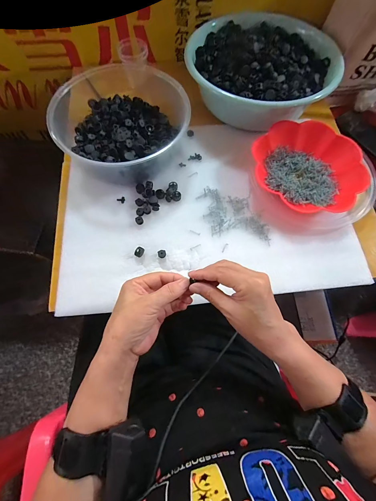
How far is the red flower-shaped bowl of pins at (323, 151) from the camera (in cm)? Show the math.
Edges: (254, 172), (369, 172)
Actual size: about 21.9 cm
Apparent size = 369 - 254 = 115 px
Focal length: about 230 px
Distance = focal length * actual size / apparent size = 230 * 21.9 / 115 = 43.8 cm
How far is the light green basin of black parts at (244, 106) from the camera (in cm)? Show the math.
Edges: (184, 63), (344, 63)
Actual size: about 34.1 cm
Apparent size = 344 - 184 = 160 px
Distance = focal length * actual size / apparent size = 230 * 34.1 / 160 = 49.0 cm
